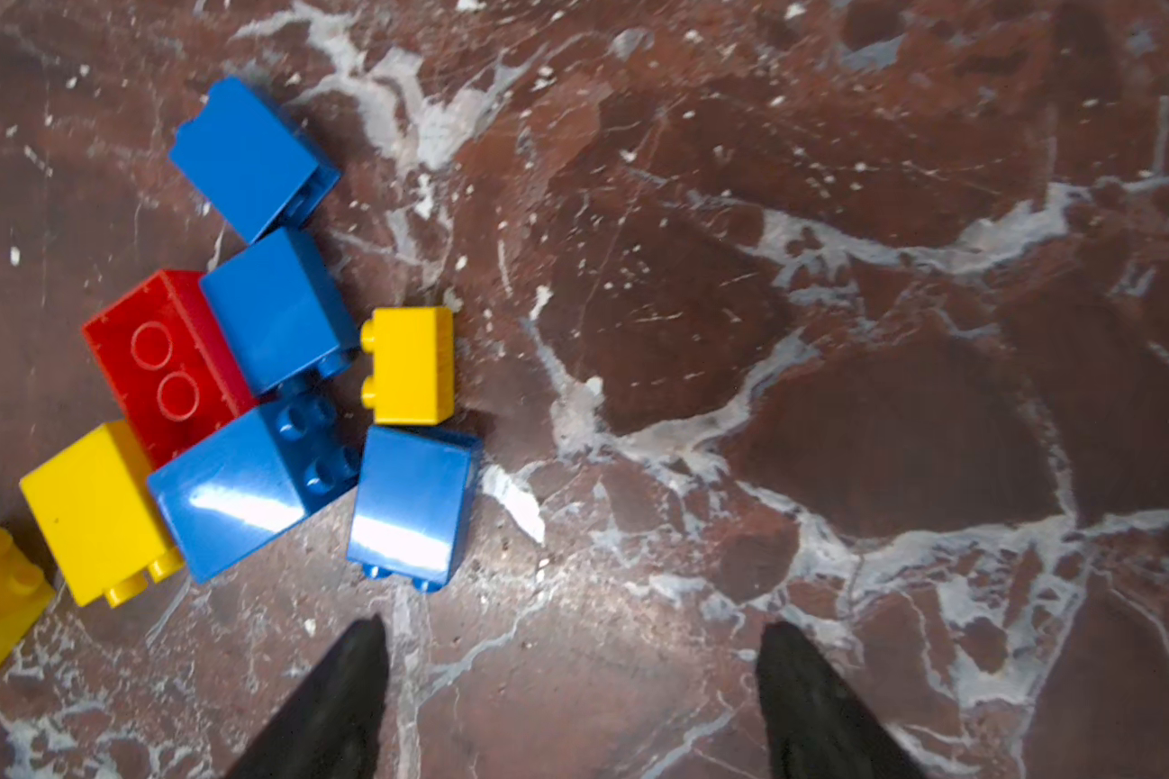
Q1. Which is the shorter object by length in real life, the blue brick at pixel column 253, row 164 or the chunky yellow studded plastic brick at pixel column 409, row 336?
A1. chunky yellow studded plastic brick

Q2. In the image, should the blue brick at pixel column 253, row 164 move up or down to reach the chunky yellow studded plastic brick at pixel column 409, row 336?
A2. down

